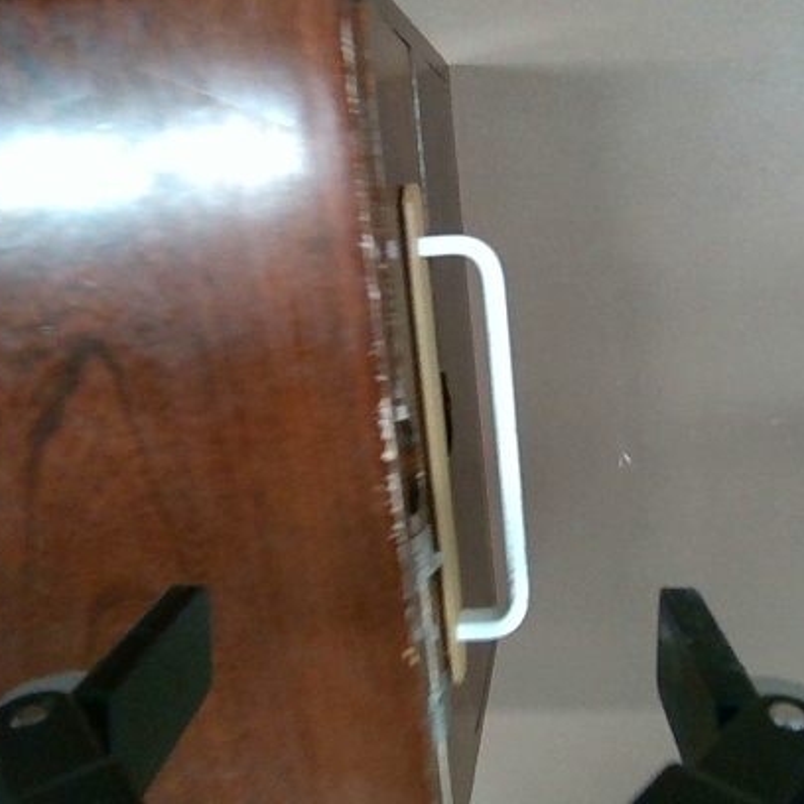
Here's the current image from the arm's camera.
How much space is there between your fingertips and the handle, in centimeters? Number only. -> 14.7
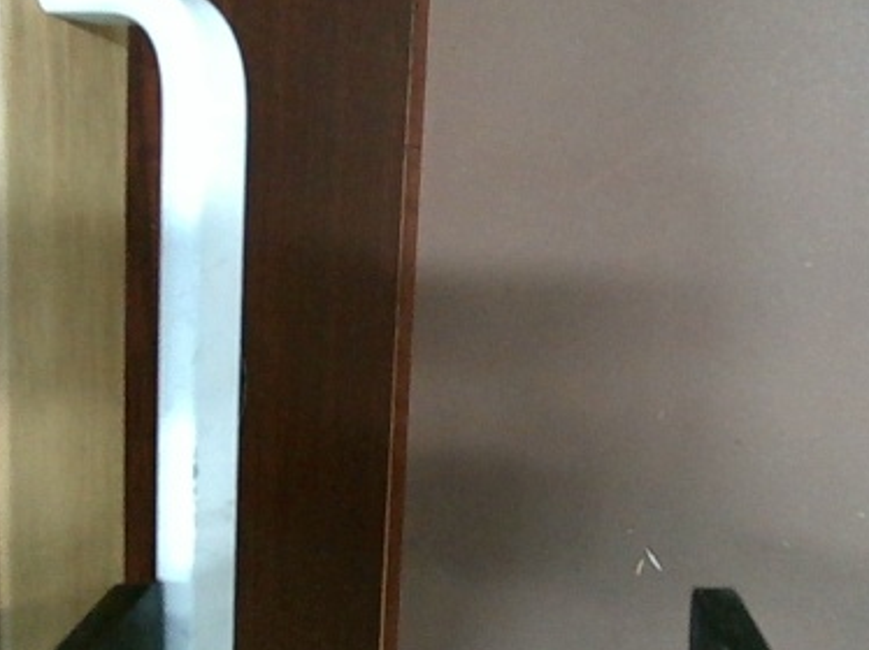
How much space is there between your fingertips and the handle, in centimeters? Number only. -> 10.4
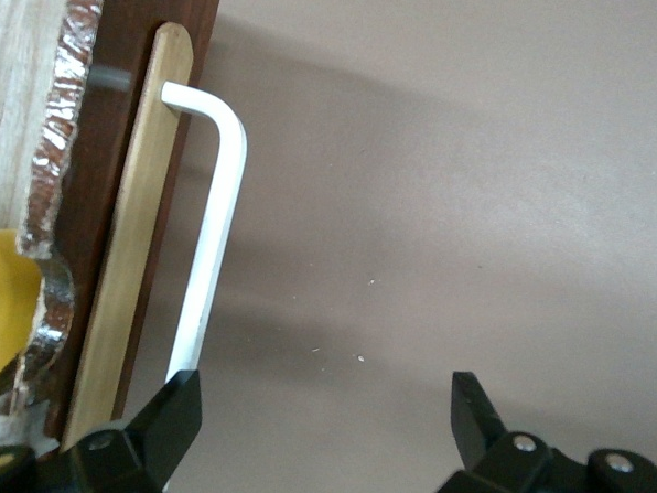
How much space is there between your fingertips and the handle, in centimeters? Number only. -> 12.2
